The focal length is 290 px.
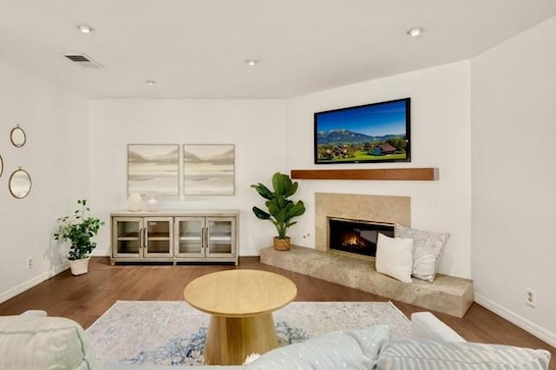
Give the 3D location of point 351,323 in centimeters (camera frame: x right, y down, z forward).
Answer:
(63, 120, 251)

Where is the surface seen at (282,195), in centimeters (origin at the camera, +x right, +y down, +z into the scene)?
(5, 14, 408)

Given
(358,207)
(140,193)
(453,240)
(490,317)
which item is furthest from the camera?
(140,193)

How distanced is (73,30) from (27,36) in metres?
0.49

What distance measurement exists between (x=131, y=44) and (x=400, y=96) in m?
2.89

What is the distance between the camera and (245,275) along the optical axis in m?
2.29

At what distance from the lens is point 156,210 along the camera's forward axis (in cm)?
427

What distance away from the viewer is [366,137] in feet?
11.9

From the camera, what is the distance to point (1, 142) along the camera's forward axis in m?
2.88

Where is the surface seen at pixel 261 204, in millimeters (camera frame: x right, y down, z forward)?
(-263, 300, 4521)

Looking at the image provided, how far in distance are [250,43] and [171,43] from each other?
71cm

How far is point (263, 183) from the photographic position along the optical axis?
4516 millimetres

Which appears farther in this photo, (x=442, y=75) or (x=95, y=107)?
(x=95, y=107)

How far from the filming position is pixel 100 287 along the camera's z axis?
3.26 metres

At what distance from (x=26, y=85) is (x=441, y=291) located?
4872mm

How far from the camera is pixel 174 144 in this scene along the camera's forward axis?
4455 mm

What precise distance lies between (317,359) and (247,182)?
3789 millimetres

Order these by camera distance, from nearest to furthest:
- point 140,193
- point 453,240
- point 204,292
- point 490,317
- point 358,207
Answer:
1. point 204,292
2. point 490,317
3. point 453,240
4. point 358,207
5. point 140,193

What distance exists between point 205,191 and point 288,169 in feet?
4.38

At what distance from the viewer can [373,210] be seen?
3.63 metres

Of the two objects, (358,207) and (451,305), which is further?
(358,207)

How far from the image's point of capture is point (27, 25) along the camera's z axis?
2230 millimetres

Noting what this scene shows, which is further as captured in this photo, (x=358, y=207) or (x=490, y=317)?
(x=358, y=207)
